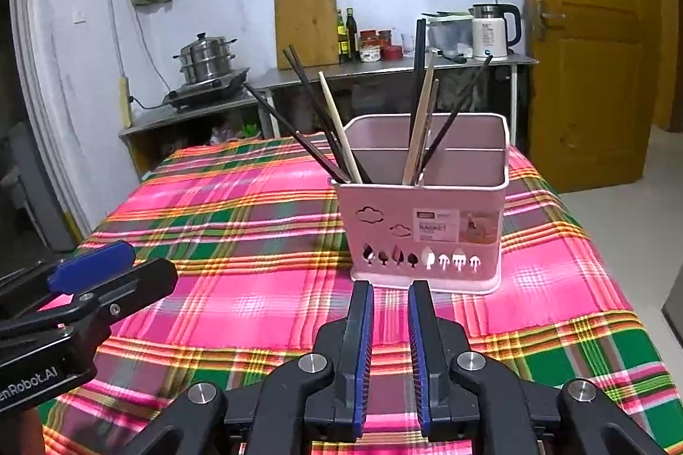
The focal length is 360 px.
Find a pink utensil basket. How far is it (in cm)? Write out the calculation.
Pixel: (436, 230)
Edges: (336, 193), (504, 205)
Apparent size = sqrt((504 - 336)**2 + (205 - 193)**2) = 168 px
True size ~ 13.6 cm
Distance from the camera = focal length * true size / apparent size = 360 * 13.6 / 168 = 29.1 cm
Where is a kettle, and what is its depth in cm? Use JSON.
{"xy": [488, 27], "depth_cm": 124.1}
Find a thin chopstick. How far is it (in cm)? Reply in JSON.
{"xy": [319, 159], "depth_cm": 29.8}
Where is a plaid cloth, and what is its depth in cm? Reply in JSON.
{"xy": [248, 224], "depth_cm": 46.0}
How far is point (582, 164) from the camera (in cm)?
167.7
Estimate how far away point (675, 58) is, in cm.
206.4
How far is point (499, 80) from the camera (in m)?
1.641
